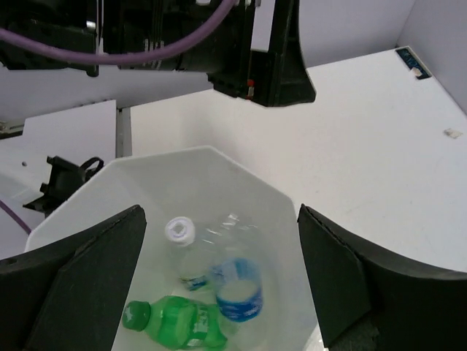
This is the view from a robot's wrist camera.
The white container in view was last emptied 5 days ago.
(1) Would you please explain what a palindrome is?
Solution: A palindrome is a word or phrase that reads the same forwards and backwards, such as "level".
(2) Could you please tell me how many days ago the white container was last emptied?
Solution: 5 days ago
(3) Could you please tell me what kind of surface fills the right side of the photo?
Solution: A plain white tabletop
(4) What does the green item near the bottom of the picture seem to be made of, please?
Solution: It seems to be made of translucent green plastic.
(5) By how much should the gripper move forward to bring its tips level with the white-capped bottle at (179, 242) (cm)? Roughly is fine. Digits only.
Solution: 6
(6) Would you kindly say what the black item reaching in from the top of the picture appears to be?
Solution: Part of a robot arm
